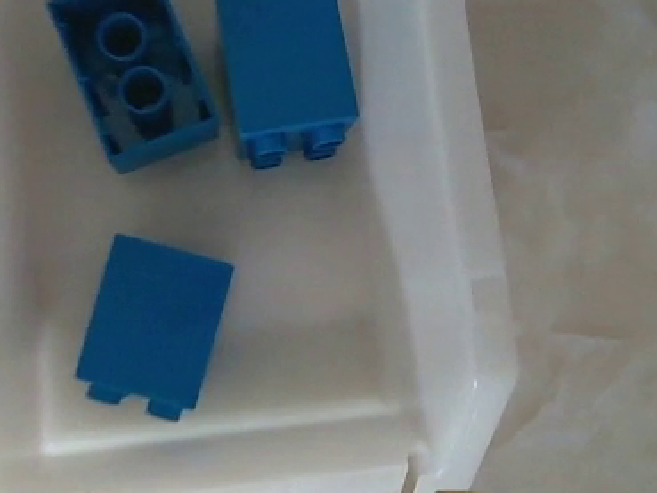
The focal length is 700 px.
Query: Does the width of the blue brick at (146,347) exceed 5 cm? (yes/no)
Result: No.
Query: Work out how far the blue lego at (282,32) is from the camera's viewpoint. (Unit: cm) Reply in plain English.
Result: It's 18.3 cm away.
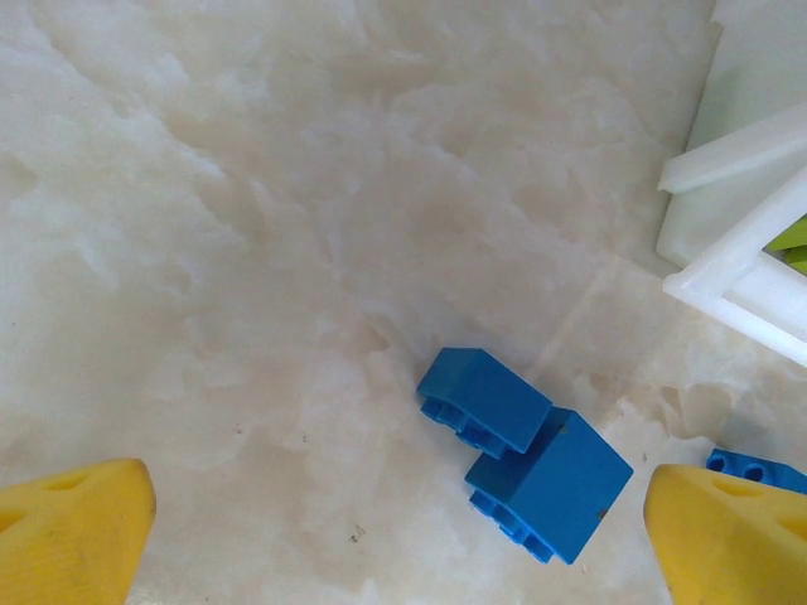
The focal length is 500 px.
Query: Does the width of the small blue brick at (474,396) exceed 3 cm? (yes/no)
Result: Yes.
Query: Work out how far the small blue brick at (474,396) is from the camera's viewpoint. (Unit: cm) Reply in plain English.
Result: It's 15.1 cm away.
